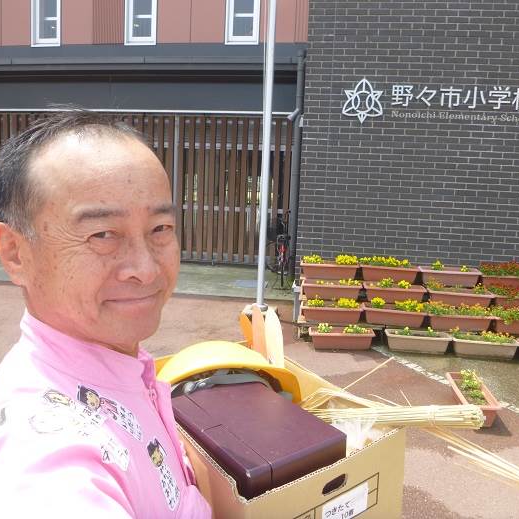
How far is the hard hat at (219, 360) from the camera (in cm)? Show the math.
Endpoints: (156, 362), (298, 379)
Actual span ~ 27.6 cm
Span in pixels = sqrt((298 - 156)**2 + (379 - 362)**2) = 143 px
Focal length ~ 500 px
Depth = focal length * actual span / span in pixels = 500 * 27.6 / 143 = 96.5 cm
